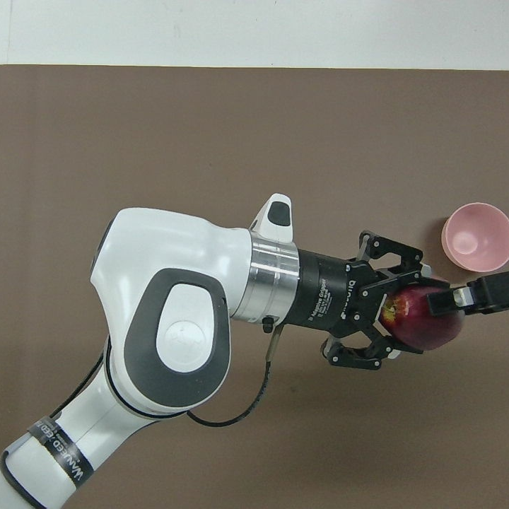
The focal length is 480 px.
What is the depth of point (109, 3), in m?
0.955
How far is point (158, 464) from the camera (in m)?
0.827
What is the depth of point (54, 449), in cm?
43.2
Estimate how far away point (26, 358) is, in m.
0.850
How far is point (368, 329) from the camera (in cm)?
49.7
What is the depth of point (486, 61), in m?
0.940
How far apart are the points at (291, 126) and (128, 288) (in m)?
0.622
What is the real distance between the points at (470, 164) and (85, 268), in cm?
74.0
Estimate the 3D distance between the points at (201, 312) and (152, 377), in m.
0.063
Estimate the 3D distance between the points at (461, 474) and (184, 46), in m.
0.922
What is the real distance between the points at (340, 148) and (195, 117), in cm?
28.1
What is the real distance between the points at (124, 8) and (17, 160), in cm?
36.7
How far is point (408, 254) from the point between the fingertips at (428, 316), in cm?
8.6
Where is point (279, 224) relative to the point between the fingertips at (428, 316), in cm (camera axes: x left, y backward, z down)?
16.8, 4.9, -9.6
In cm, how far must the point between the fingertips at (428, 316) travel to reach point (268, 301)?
20.2
